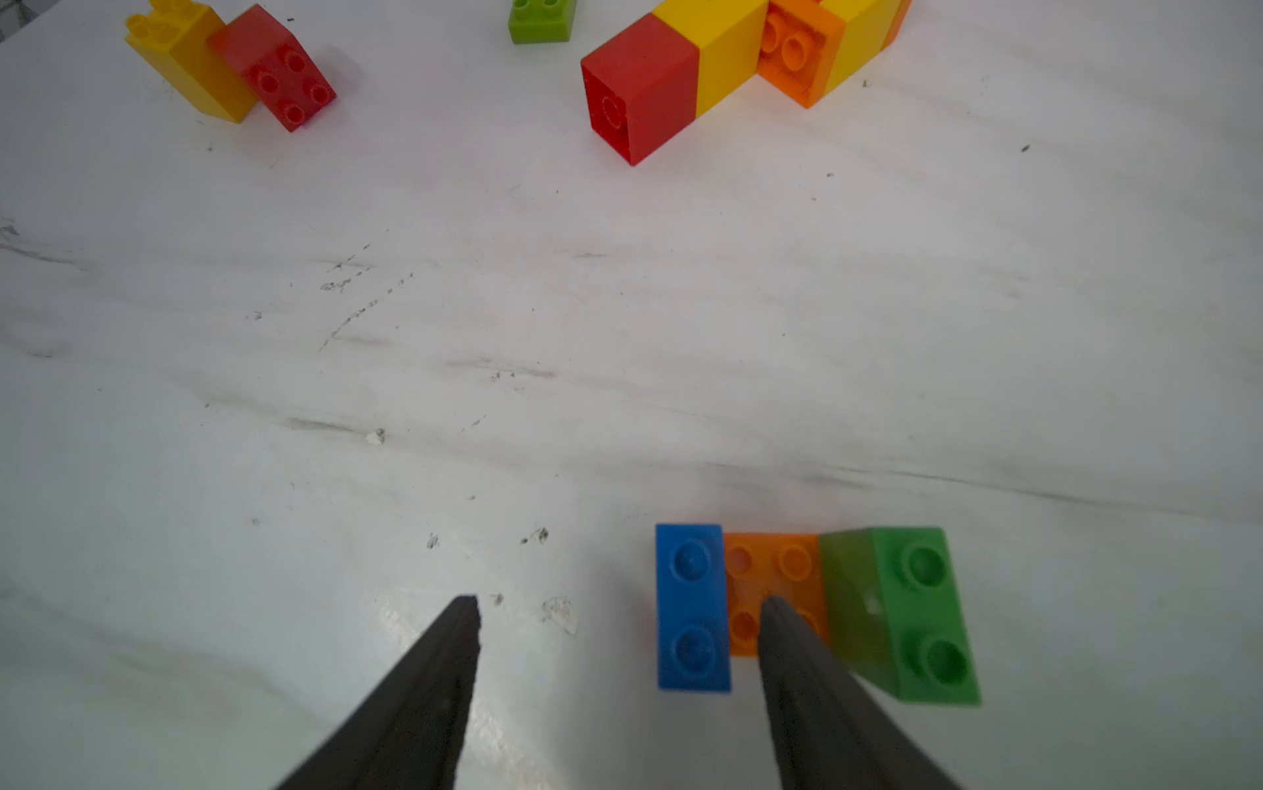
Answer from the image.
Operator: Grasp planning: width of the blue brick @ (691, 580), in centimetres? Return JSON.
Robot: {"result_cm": 1.5}
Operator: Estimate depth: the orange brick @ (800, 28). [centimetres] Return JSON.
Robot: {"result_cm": 18.6}
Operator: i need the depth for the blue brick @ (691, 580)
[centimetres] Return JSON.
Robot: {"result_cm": 9.8}
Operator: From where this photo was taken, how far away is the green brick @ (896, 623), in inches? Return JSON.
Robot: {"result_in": 3.5}
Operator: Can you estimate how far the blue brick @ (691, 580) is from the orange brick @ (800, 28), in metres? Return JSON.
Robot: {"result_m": 0.209}
